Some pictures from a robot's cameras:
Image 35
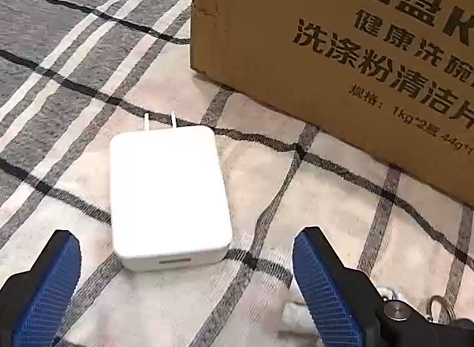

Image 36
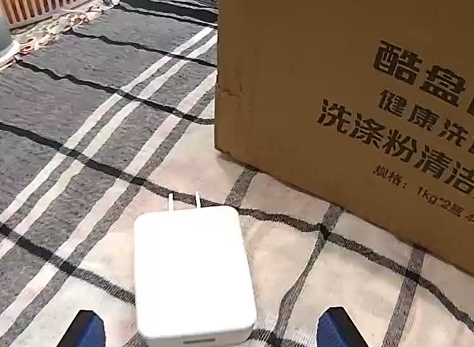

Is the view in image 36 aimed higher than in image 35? yes
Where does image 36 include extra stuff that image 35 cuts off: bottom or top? top
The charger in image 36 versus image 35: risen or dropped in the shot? dropped
